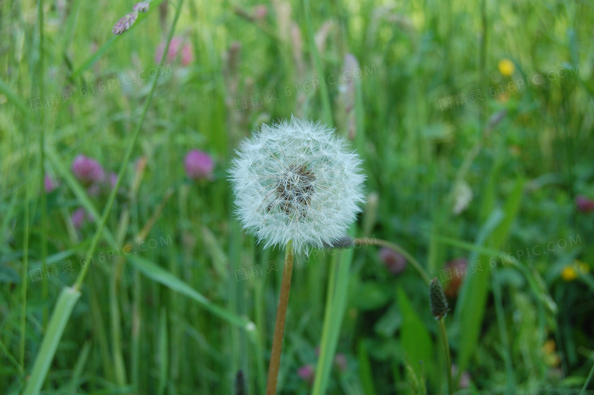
what is distance of the green leaf at (482,278) to the camera
(A) 8 in
(B) 5 in
(C) 13 in

C

Compute the depth of the small bud at (437,299) in camera coordinates.
(A) 2 in
(B) 8 in
(C) 5 in
(D) 3 in

B

quick q: the seed head center farther from cam than point (233,277)?
(A) Yes
(B) No

B

Point (298,142) — depth?
(A) 9 in
(B) 15 in
(C) 24 in

A

Tell me the distance from the camera to point (583,327).
(A) 9 in
(B) 16 in
(C) 5 in
(D) 30 in

B

distance from camera to point (77,334)?
(A) 3 in
(B) 7 in
(C) 2 in
(D) 14 in

D

